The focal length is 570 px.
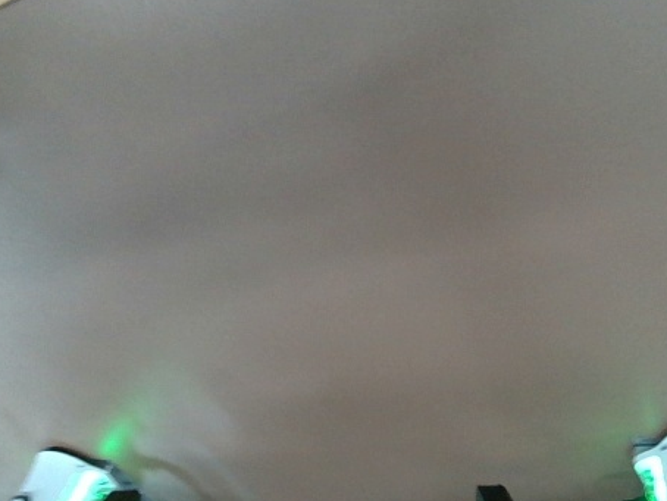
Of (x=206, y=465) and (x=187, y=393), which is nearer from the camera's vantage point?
(x=187, y=393)

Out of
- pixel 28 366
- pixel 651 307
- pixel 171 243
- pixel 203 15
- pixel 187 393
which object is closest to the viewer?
pixel 203 15

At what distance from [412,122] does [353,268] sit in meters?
0.170

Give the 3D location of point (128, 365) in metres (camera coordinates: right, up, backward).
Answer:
(-0.290, -0.163, -0.802)

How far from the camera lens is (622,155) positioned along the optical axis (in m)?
0.435

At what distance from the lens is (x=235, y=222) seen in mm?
586

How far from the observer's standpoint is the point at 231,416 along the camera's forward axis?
812 millimetres

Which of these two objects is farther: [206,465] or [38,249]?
[206,465]

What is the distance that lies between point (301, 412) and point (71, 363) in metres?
0.362

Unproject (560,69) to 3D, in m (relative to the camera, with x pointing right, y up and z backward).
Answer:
(0.163, 0.129, -0.412)

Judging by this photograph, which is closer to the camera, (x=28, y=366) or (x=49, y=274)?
(x=49, y=274)

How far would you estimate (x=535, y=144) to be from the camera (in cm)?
45.0

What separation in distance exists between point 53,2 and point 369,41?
271 mm

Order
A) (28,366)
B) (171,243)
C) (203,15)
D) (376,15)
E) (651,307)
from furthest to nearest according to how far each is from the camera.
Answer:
1. (28,366)
2. (171,243)
3. (651,307)
4. (203,15)
5. (376,15)

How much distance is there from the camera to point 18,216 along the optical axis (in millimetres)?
672

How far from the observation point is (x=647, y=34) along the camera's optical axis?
38.3 centimetres

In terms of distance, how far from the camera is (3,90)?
0.564 metres

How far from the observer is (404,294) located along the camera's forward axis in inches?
22.89

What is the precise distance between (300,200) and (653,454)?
0.469 m

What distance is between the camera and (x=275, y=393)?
2.460ft

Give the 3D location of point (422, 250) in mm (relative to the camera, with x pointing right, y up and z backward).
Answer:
(85, -1, -542)

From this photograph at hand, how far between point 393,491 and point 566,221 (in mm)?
527

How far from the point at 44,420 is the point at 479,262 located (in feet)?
2.772
